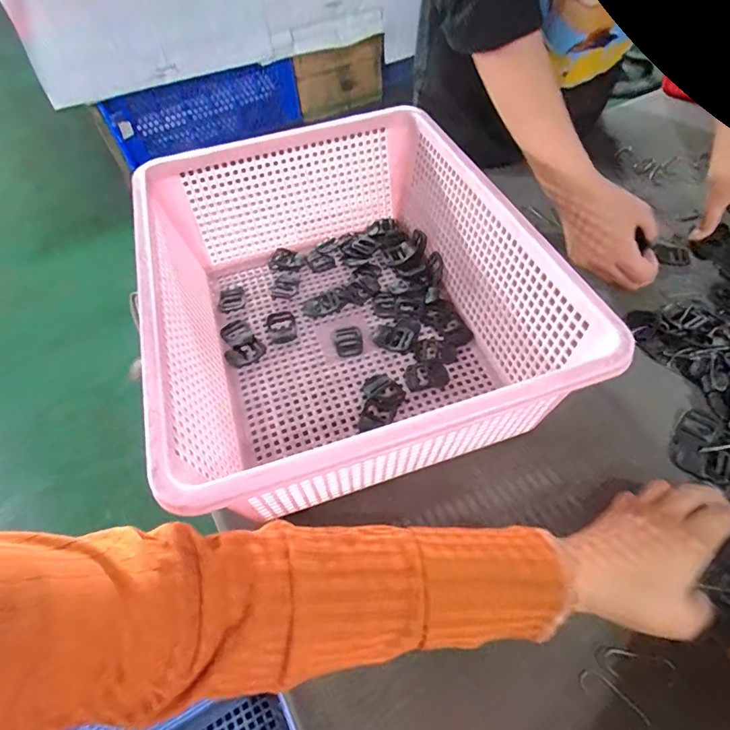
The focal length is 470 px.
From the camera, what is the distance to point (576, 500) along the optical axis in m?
0.364

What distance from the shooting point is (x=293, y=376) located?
0.460 m

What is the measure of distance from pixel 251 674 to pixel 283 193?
472 mm

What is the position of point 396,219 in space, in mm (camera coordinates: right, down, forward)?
(40, -182, 588)

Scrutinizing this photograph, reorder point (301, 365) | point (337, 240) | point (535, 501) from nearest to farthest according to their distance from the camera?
1. point (535, 501)
2. point (301, 365)
3. point (337, 240)

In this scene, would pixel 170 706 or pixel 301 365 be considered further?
pixel 301 365

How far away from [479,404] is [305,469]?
0.107 meters

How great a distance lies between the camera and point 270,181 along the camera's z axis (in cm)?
53.6

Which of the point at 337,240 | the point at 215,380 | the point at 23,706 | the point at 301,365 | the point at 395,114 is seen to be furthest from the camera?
the point at 337,240

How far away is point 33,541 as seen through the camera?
8.26 inches

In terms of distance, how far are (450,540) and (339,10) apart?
2747mm

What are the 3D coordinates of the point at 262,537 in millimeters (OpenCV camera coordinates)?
(-58, 98, 265)

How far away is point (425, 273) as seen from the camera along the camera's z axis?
0.526 metres

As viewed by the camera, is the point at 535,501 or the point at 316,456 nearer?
the point at 316,456

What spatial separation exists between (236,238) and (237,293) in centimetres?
7.3

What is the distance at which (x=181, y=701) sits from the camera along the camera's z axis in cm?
23.5

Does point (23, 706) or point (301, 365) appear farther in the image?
point (301, 365)

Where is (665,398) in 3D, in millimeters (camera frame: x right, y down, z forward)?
(269, 30, 421)

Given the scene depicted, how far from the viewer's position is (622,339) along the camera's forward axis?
0.298m

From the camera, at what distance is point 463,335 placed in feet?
1.553

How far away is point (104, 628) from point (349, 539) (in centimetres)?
12.4

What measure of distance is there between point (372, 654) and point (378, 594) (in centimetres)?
3.7

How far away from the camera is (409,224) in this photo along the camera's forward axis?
0.574m
